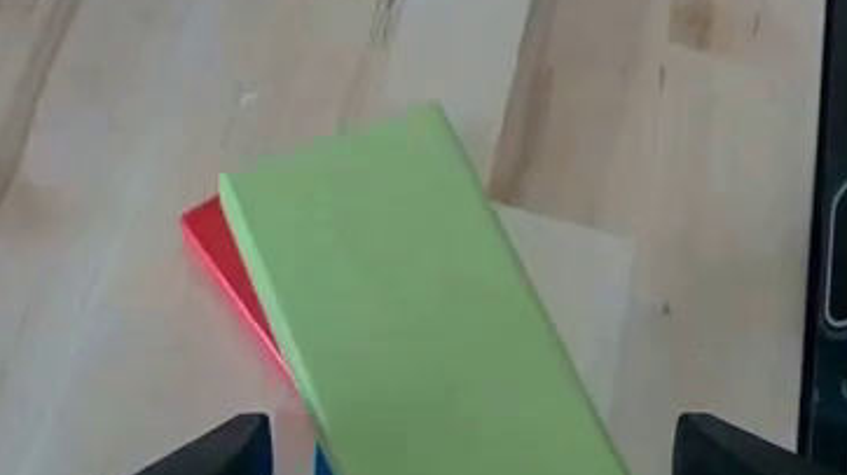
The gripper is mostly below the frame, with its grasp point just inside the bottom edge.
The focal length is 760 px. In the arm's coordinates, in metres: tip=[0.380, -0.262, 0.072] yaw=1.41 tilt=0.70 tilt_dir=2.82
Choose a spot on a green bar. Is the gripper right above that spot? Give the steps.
Green bar: pixel (438, 380)
Spot straight below the gripper: (482, 451)
Error right in the image ≈ -0.011 m
Error up in the image ≈ 0.003 m
Image right, in the arm's axes = (cos(yaw), sin(yaw)) = (cos(1.41), sin(1.41)) = (0.160, 0.987)
Image up, in the arm's axes = (-sin(yaw), cos(yaw)) = (-0.987, 0.160)
Move = error right × image right + error up × image up = -0.011 × (0.160, 0.987) + 0.003 × (-0.987, 0.160) = (-0.005, -0.010) m
New position = tip + move = (0.380, -0.262) + (-0.005, -0.010) = (0.375, -0.272) m
Distance to move = √((-0.005)² + (-0.010)²) = 0.011 m
Lined up (within 0.02 m)? 0.011 < 0.02, so yes
